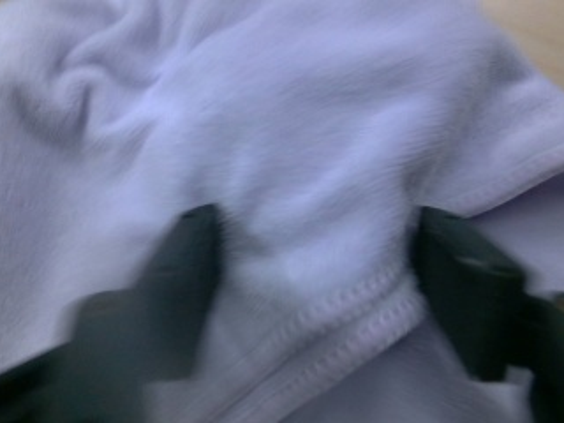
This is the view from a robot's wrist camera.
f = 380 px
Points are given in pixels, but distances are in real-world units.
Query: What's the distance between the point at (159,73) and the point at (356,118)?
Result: Approx. 104 mm.
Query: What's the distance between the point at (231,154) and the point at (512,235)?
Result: Approx. 94 mm.
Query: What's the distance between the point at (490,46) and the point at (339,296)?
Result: Approx. 97 mm.
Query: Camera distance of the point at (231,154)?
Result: Approx. 126 mm.
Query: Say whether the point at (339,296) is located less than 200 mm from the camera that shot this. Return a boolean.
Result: True
